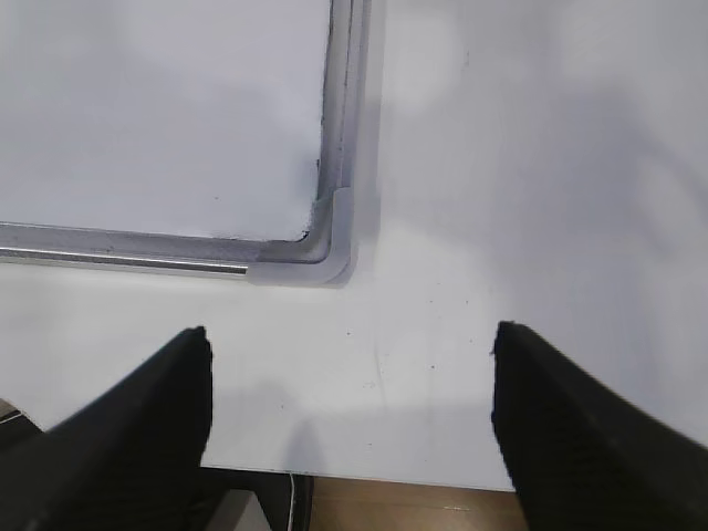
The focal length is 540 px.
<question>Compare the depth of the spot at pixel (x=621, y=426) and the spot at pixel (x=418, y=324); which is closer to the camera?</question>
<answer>spot at pixel (x=621, y=426)</answer>
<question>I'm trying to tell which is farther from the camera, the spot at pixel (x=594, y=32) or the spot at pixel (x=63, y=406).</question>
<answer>spot at pixel (x=594, y=32)</answer>
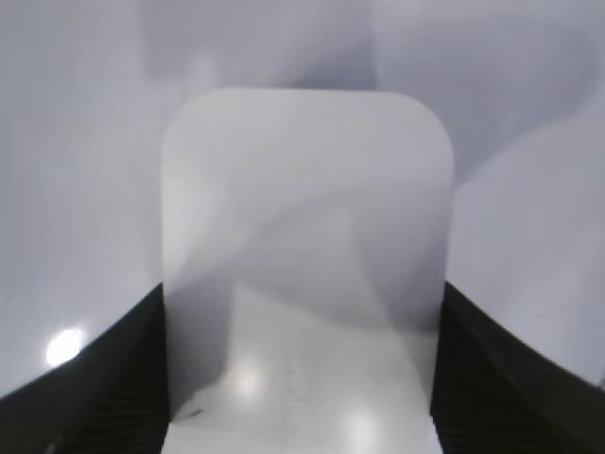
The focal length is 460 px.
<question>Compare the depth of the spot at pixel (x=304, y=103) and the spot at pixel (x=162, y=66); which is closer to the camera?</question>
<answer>spot at pixel (x=304, y=103)</answer>
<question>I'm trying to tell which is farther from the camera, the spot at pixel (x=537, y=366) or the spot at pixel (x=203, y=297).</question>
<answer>spot at pixel (x=203, y=297)</answer>
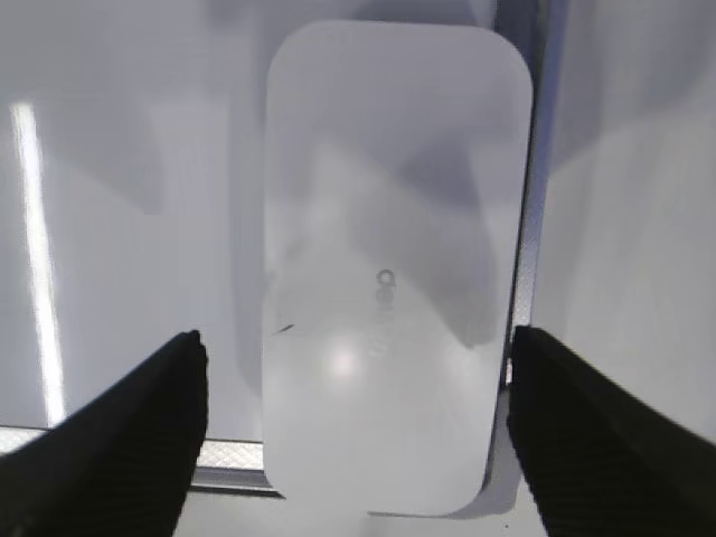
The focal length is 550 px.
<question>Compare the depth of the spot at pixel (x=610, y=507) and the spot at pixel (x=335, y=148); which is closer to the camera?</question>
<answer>spot at pixel (x=610, y=507)</answer>
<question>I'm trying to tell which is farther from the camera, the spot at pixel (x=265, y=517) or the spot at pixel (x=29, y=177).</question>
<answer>spot at pixel (x=265, y=517)</answer>
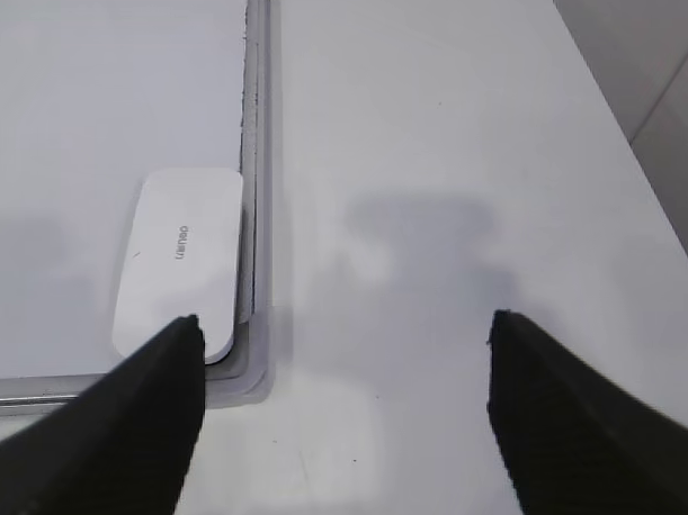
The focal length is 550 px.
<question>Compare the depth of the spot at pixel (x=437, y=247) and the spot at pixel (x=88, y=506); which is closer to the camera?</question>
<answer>spot at pixel (x=88, y=506)</answer>
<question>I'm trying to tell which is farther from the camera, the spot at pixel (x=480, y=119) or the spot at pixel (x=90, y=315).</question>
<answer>spot at pixel (x=480, y=119)</answer>
